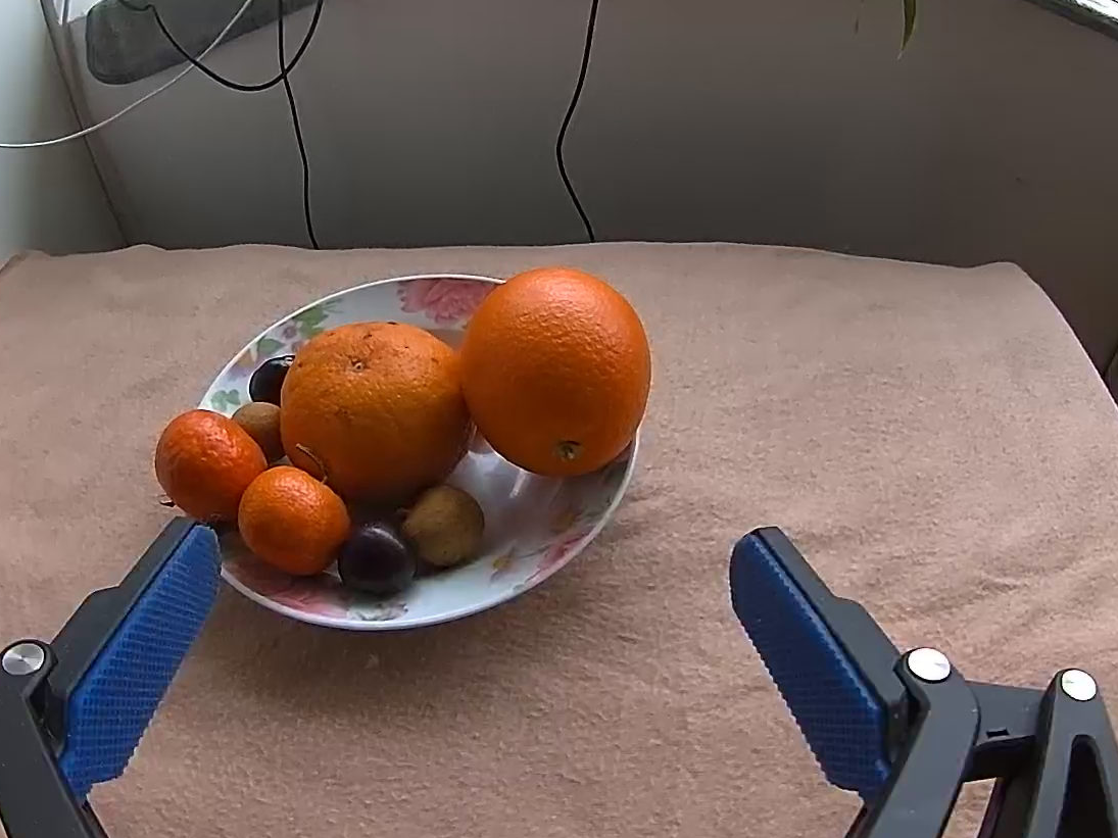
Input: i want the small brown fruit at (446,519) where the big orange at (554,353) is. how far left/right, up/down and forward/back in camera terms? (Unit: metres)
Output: 0.032 meters right / 0.053 meters up / 0.014 meters back
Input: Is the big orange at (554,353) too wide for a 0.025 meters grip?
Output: yes
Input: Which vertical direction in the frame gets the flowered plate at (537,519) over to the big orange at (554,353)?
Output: up
